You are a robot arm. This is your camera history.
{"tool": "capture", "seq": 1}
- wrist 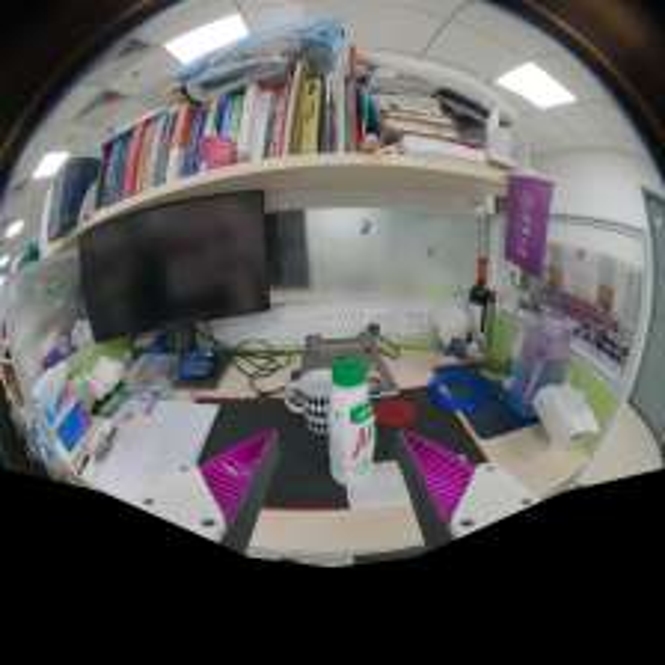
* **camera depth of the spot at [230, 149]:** 0.39 metres
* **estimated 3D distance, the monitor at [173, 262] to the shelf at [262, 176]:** 0.31 metres
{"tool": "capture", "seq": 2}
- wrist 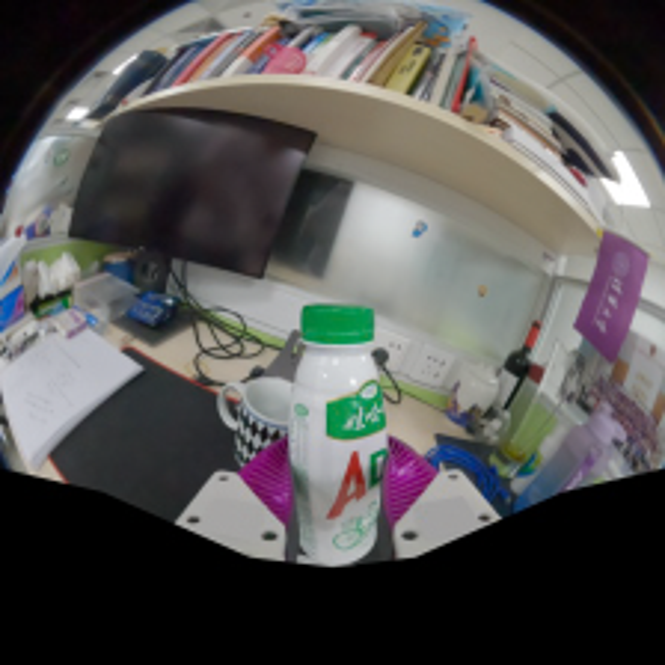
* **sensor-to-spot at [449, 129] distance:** 0.24 metres
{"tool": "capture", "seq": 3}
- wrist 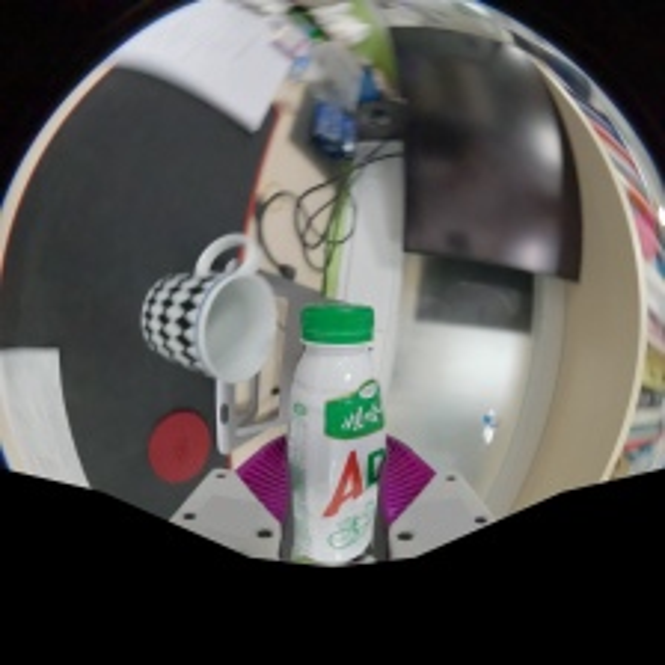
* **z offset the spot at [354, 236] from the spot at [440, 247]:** 0.11 metres
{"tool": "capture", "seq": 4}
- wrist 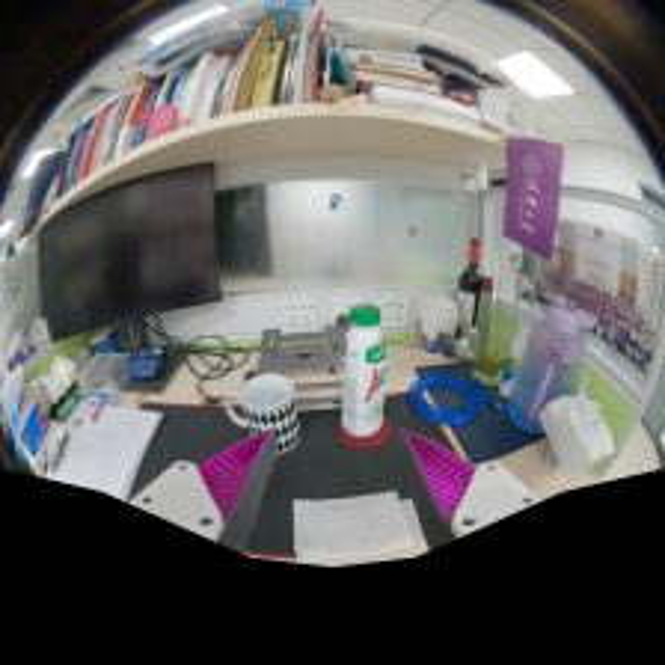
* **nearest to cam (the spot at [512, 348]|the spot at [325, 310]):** the spot at [512, 348]
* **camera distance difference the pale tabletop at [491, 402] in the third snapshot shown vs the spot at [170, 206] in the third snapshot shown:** 0.22 metres
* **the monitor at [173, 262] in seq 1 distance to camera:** 0.54 metres
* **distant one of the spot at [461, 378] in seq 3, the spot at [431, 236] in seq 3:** the spot at [461, 378] in seq 3
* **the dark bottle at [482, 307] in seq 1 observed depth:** 0.67 metres
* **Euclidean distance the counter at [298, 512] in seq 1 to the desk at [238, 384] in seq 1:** 0.40 metres
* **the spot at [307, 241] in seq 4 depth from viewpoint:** 0.60 metres
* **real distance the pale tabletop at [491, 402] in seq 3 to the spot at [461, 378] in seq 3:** 0.08 metres
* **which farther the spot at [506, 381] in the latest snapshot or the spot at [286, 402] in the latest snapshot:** the spot at [506, 381] in the latest snapshot
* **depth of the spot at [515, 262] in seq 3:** 0.32 metres
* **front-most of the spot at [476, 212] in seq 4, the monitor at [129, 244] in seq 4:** the monitor at [129, 244] in seq 4
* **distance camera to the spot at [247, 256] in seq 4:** 0.60 metres
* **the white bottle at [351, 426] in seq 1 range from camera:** 0.31 metres
